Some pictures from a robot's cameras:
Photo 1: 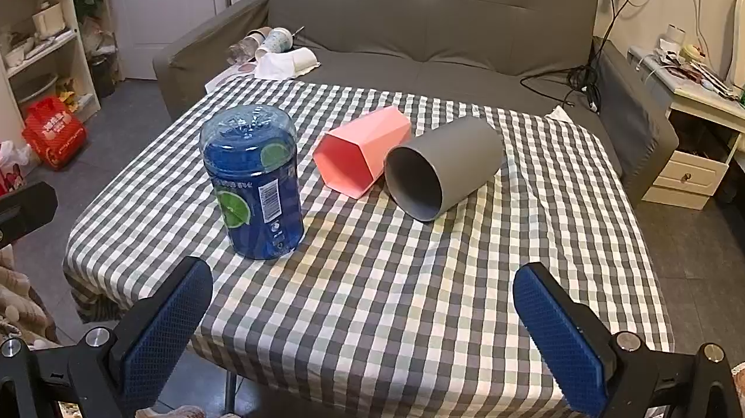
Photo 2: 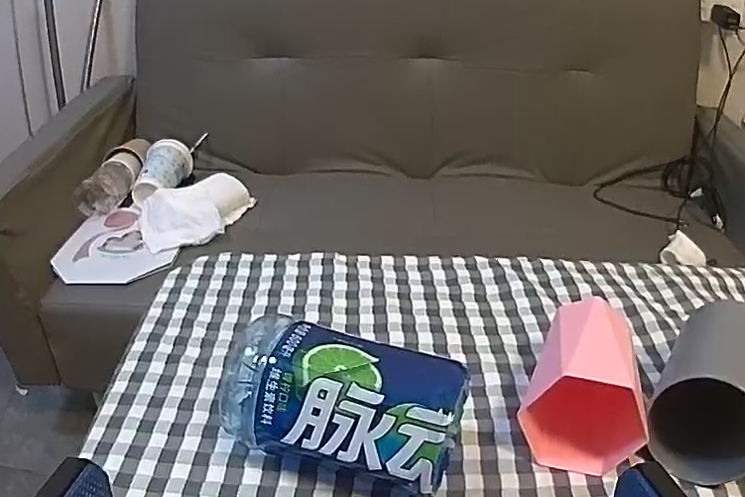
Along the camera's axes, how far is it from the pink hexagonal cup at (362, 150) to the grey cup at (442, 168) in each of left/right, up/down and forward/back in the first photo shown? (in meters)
right: 0.063 metres / down: 0.014 metres / back: 0.027 metres

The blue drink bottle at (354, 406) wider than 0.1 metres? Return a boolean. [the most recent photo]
false

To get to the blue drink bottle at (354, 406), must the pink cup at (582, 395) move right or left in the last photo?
left

